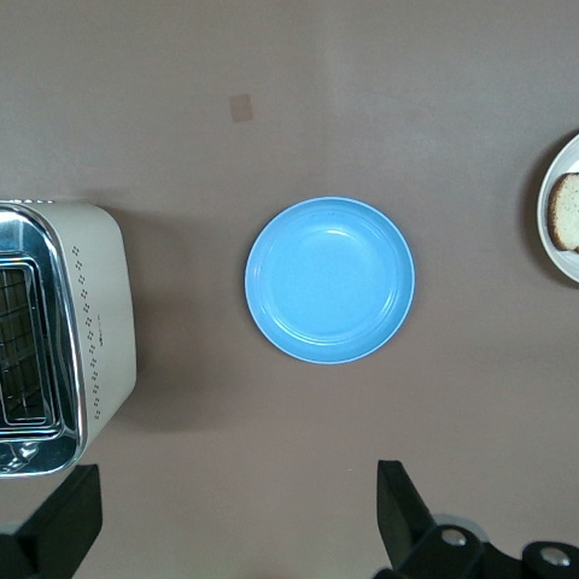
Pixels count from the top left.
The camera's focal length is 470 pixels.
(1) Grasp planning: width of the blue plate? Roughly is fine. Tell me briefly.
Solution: Approximately 20cm.
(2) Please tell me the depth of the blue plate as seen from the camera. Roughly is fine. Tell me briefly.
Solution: Estimated at 56cm.
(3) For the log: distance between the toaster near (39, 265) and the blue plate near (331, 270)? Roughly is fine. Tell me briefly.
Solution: That's roughly 32cm.
